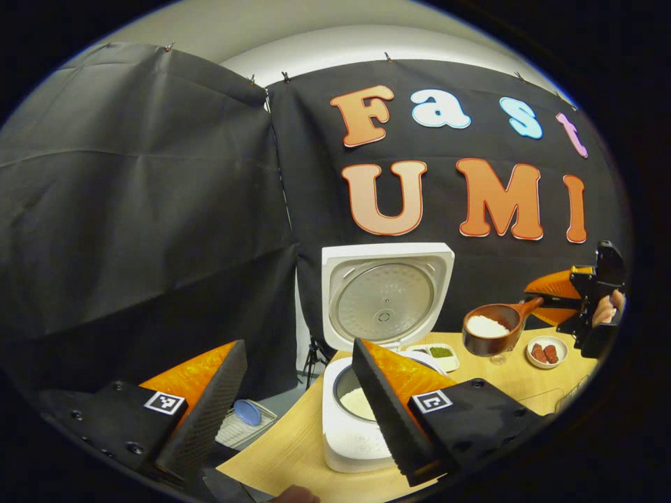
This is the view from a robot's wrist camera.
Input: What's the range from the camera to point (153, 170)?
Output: 15.1 in.
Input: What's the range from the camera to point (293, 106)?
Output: 34.7 in.
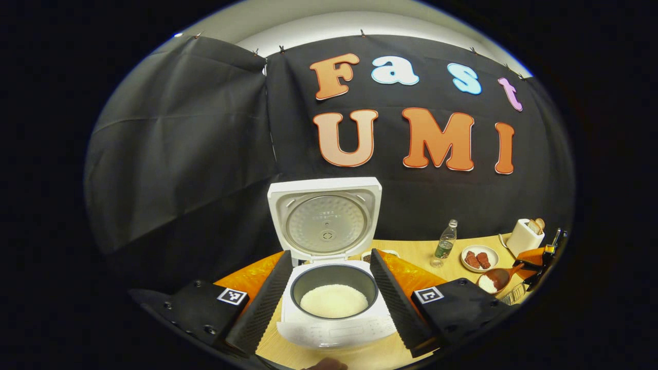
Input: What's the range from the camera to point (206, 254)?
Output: 18.9 in.
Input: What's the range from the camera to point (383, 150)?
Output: 28.3 in.
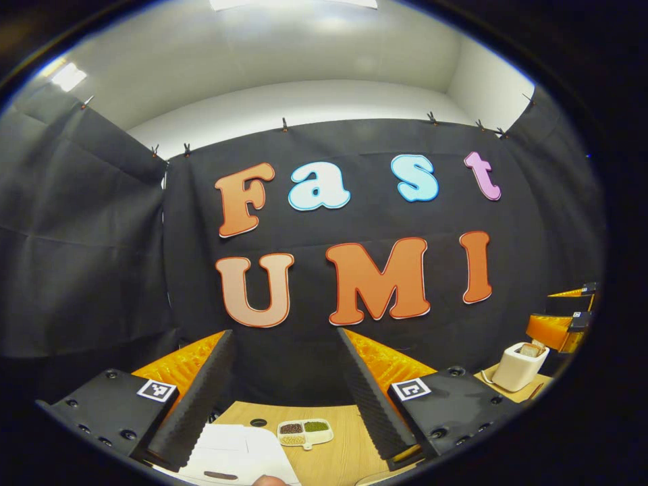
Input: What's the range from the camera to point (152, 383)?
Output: 2.0 in.
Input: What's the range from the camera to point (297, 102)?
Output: 42.1 in.
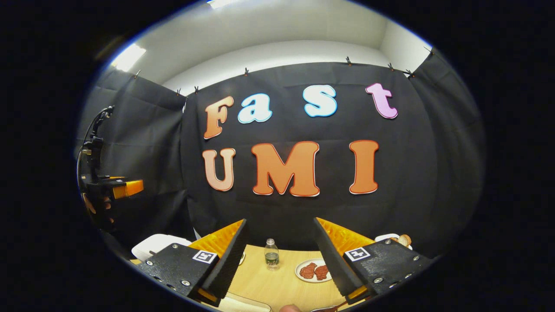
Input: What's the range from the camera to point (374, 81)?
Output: 24.1 in.
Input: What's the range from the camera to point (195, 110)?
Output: 36.3 in.
